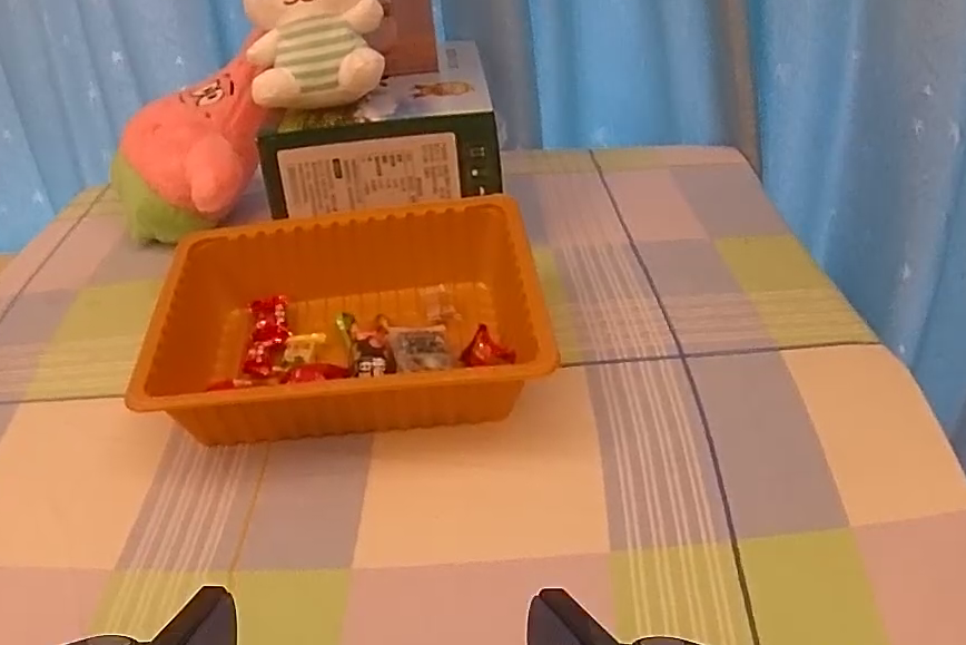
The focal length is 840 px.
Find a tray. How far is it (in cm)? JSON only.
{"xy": [368, 261], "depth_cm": 65.1}
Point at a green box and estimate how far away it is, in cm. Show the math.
Pixel: (417, 140)
Opposite edges: (259, 145), (493, 115)
Apparent span = sqrt((493 - 259)^2 + (145 - 115)^2) = 236 px
Real span: about 19.6 cm
Depth = focal length * real span / apparent span = 840 * 19.6 / 236 = 69.8 cm
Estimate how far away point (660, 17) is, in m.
0.848
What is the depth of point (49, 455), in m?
0.572
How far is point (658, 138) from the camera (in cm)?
94.0
